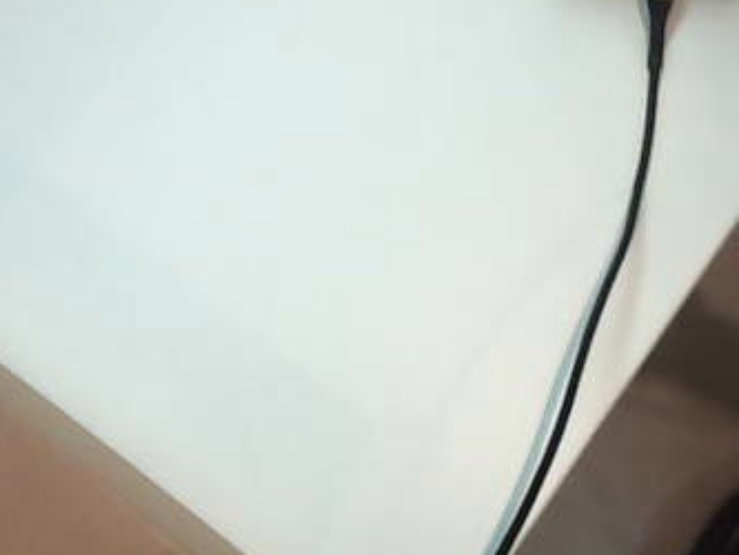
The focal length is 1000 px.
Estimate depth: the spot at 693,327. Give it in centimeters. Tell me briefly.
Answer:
Relative to the camera, the spot at 693,327 sits at a depth of 110.0 centimeters.
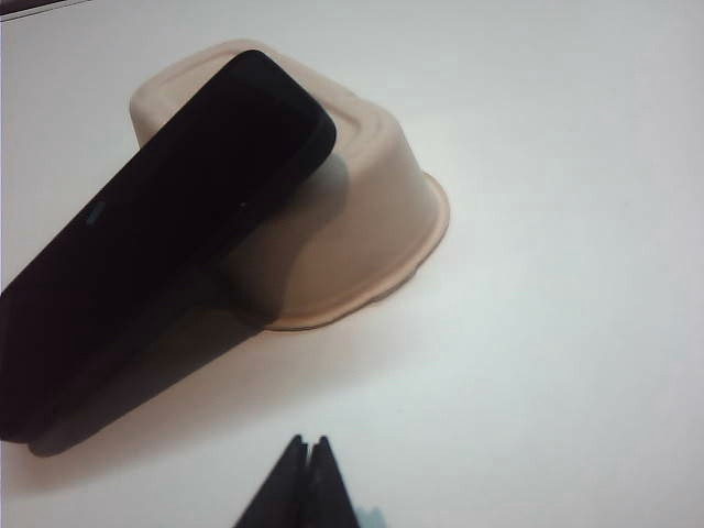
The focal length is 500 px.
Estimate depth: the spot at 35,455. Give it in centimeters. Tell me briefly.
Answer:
Relative to the camera, the spot at 35,455 sits at a depth of 19.0 centimeters.
